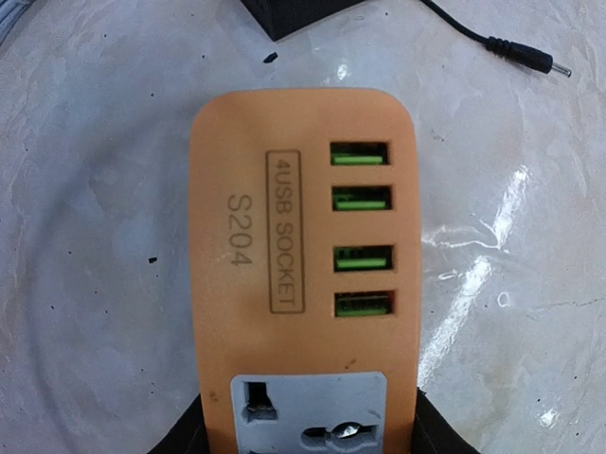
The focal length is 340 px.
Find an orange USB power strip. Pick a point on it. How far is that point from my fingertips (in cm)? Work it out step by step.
Where the fingertips would meet: pixel (308, 392), depth ≈ 9.4 cm
Orange USB power strip: pixel (306, 217), depth ≈ 6.5 cm
Forward = object depth − fingertip depth = 6.5 − 9.4 = -2.9 cm
Right of the fingertips ≈ -0.1 cm
Down from the fingertips ≈ -5.3 cm
Distance = √(forward² + right² + down²) = √((-2.9)² + (-0.1)² + (-5.3)²) = 6.0 cm
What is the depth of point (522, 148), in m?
0.100
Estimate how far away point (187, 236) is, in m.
0.098
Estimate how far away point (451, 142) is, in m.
0.099
